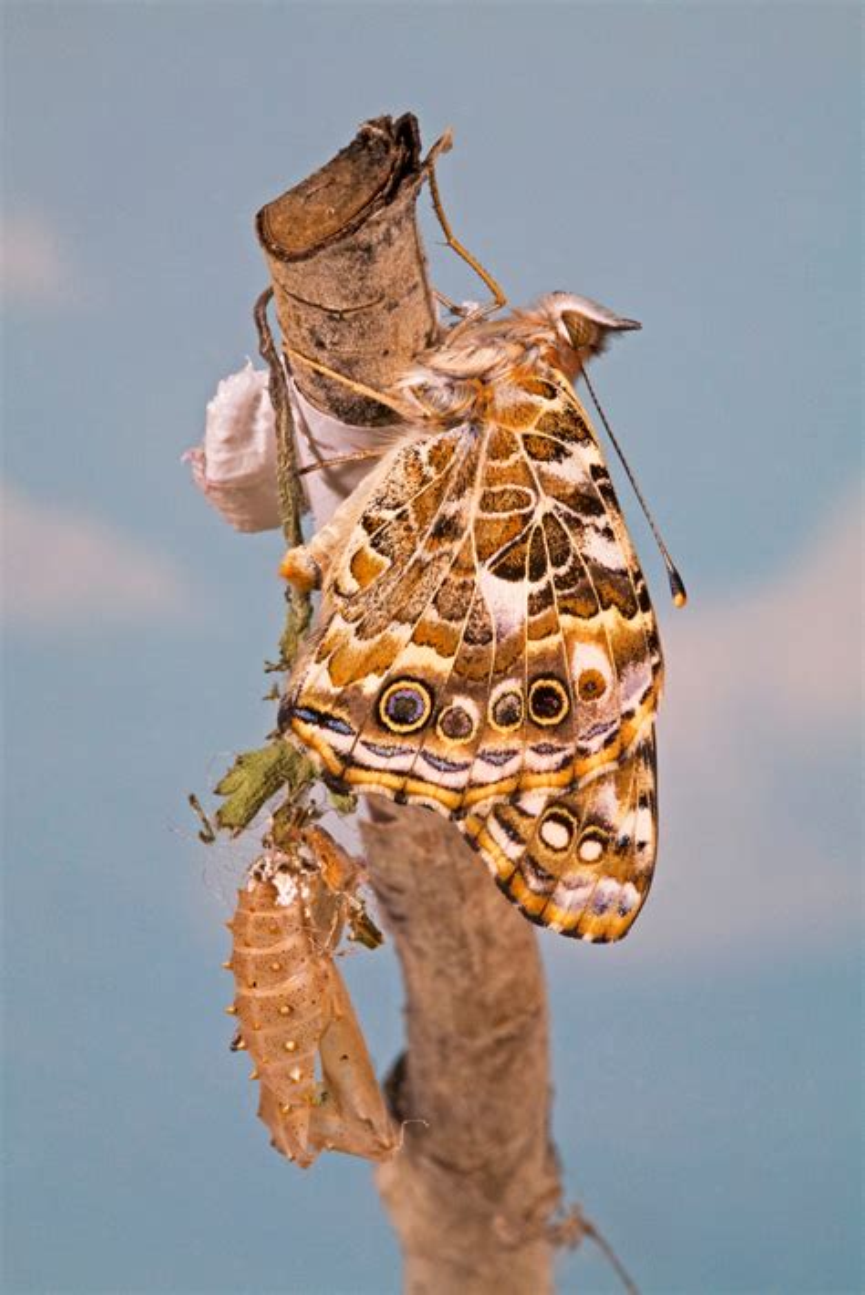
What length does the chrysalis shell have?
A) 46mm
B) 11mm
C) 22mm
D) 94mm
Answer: C
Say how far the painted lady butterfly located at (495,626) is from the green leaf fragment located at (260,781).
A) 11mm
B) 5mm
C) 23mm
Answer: C
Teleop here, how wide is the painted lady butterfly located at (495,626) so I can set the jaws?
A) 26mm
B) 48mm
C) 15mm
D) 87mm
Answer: A
